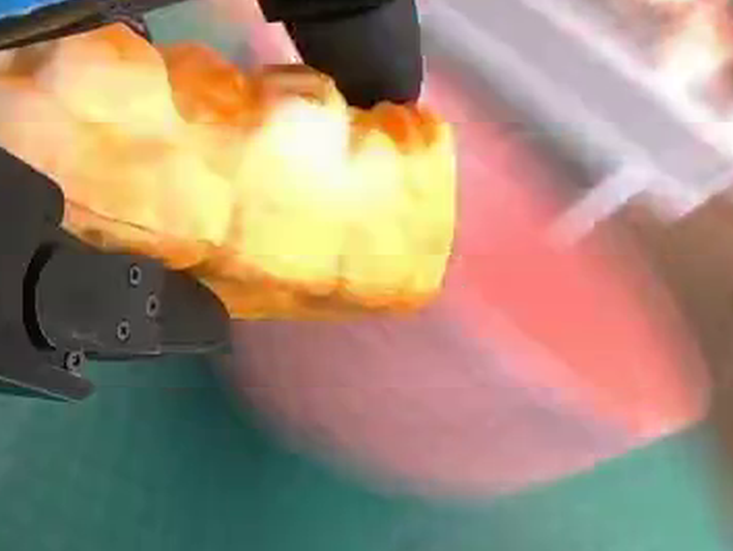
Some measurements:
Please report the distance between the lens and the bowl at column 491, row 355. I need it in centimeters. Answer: approx. 20.5 cm
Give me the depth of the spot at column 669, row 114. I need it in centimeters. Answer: approx. 105.4 cm
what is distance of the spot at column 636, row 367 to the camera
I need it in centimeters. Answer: approx. 30.3 cm
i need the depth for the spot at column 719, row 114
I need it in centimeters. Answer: approx. 105.5 cm
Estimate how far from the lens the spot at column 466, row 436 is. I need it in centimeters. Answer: approx. 23.0 cm
